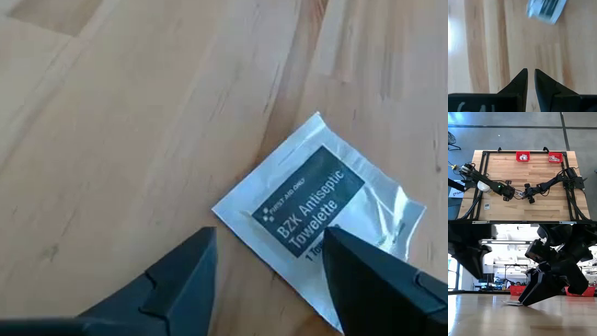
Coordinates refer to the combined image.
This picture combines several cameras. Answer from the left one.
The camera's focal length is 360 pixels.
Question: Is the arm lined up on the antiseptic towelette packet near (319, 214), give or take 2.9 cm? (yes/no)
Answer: yes

